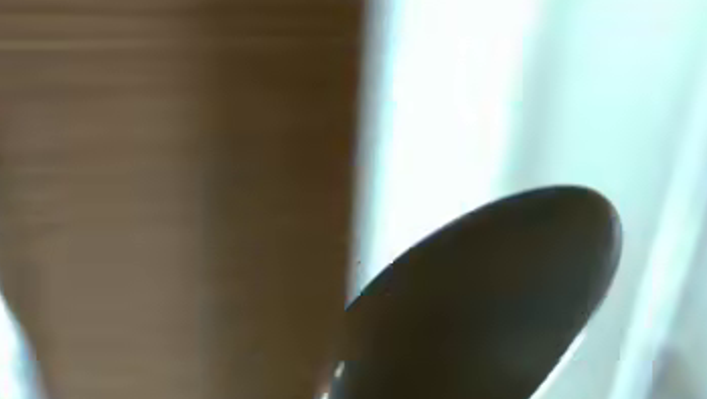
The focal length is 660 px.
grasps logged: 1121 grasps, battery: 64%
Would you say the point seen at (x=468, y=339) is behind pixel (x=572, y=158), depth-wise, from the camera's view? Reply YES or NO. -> NO
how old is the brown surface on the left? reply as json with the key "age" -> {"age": "can't tell from the photo"}
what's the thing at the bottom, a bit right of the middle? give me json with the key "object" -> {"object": "a dark, smooth thing with a rounded tip, too blurry to name for sure"}
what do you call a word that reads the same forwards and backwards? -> it's called a palindrome.
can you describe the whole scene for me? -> it's a blurry close-up with a brown, wood-like surface on the left and a bright, pale bluish-white area on the right. a dark shape with a rounded end pokes up from the bottom.
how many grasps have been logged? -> 1121 grasps
